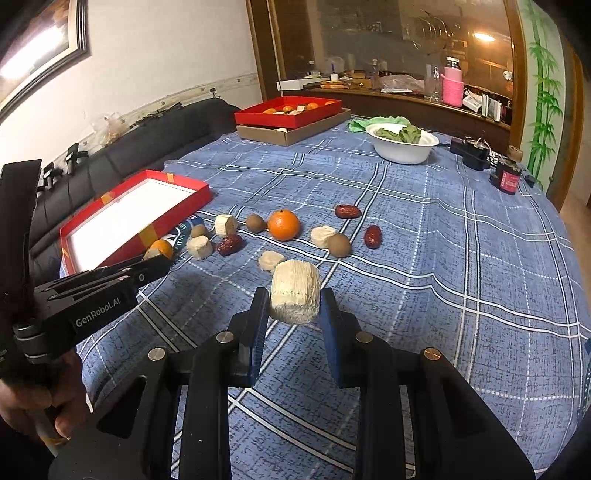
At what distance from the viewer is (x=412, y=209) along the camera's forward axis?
27.3cm

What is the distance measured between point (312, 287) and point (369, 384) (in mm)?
64

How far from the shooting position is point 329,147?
1.526ft

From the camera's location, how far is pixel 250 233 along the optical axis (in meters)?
0.275

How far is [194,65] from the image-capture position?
1124 millimetres

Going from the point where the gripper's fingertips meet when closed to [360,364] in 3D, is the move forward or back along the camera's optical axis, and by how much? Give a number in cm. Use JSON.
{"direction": "back", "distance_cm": 6.2}

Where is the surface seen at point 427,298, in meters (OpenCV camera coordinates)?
(0.120, 0.052, 0.173)

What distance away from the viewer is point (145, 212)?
344 mm

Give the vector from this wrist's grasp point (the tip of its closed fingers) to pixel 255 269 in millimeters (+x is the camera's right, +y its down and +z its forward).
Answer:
(-39, -7, 102)

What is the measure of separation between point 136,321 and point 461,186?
48.9 cm

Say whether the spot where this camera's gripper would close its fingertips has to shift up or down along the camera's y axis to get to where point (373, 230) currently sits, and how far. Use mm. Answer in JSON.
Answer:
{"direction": "up", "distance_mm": 47}

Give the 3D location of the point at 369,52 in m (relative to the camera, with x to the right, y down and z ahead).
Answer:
(0.411, -1.005, 0.850)

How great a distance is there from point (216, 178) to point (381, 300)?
1.210 feet

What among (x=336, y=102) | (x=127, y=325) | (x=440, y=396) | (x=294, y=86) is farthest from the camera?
(x=294, y=86)

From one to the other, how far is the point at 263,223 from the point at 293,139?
1.080 feet

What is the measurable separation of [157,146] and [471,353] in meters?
1.478

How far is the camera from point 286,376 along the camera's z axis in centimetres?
14.3

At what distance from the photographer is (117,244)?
280mm

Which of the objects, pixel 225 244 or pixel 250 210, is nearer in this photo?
pixel 225 244

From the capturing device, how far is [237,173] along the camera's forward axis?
415mm

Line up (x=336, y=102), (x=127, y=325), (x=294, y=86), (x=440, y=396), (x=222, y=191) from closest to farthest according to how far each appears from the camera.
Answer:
1. (x=440, y=396)
2. (x=127, y=325)
3. (x=222, y=191)
4. (x=336, y=102)
5. (x=294, y=86)

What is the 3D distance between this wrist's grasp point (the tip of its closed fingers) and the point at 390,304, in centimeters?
9.9

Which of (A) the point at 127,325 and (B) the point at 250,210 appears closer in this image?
(A) the point at 127,325

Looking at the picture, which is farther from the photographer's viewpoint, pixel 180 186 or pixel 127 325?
pixel 180 186

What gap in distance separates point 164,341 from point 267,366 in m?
0.101

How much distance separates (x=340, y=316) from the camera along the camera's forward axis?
0.306 ft

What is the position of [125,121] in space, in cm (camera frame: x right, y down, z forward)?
(-107.6, -76.7, 101.6)
